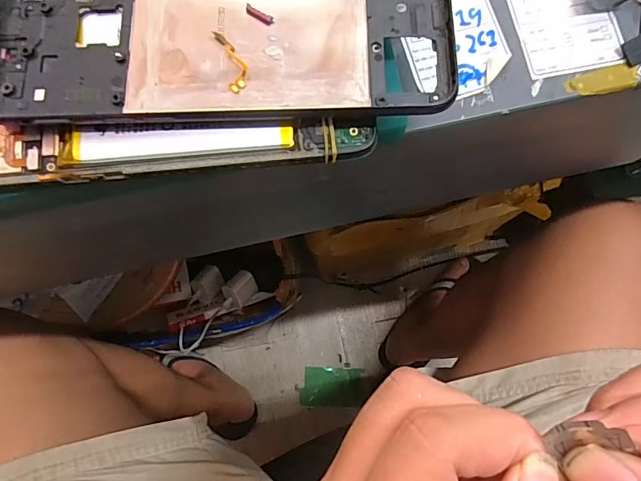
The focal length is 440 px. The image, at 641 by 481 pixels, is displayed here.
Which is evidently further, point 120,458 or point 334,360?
point 334,360

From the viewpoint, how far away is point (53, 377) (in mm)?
401

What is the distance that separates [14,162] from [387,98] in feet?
0.41

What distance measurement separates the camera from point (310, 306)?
87.4cm

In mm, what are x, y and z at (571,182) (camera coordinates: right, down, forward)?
(344, -80, 601)

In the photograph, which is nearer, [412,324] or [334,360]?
[412,324]

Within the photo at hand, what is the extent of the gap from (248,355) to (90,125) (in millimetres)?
760

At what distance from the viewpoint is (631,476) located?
11.9cm

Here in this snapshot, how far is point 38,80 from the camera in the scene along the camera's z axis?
5.74 inches

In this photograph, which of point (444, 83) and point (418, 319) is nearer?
point (444, 83)

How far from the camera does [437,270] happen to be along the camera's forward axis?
87.4 cm

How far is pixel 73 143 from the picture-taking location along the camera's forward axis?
0.14m

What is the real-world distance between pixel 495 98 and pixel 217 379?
67.6 cm

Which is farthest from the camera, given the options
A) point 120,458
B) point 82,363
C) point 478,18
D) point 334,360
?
point 334,360

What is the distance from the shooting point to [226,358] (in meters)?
0.85

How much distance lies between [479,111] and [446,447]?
0.12 m

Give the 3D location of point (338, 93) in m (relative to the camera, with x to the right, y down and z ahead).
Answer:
(0.006, -0.049, 0.145)

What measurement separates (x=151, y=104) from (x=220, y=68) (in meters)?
0.03

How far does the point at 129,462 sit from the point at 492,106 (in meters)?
0.38

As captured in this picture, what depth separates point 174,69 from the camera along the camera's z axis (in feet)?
0.48

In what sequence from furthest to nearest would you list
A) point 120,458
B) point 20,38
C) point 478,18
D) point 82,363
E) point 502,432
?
point 82,363
point 120,458
point 478,18
point 20,38
point 502,432

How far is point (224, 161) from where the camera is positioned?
144 mm

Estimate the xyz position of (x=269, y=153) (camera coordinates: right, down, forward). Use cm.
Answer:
(-1.7, -2.9, 14.4)
